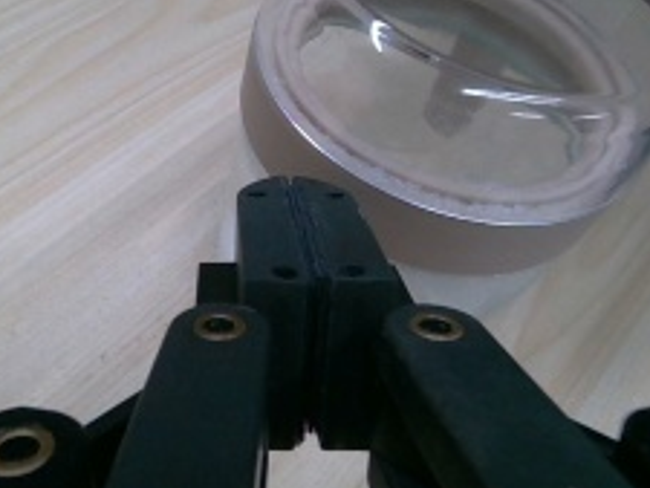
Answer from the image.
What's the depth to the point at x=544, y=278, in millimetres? 225 mm
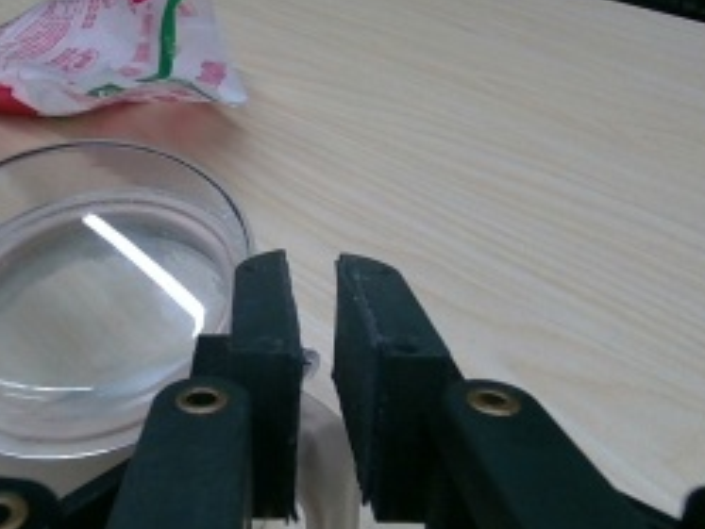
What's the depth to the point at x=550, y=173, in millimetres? 335 mm
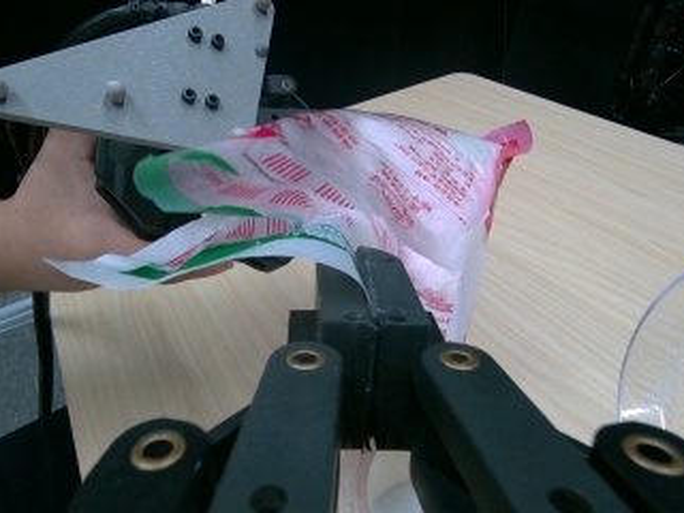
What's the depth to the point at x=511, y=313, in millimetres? 328 mm
